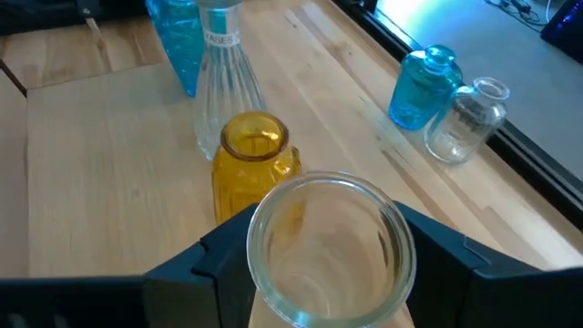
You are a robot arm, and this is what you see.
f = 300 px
From the camera's view, which side of the amber vase seen at x=256, y=160 should I push, right or left, to slide it toward the blue vase seen at x=430, y=77? -> Left
If the camera were level and pointing due north, would the blue vase seen at x=430, y=77 be toward the west or east? -> East
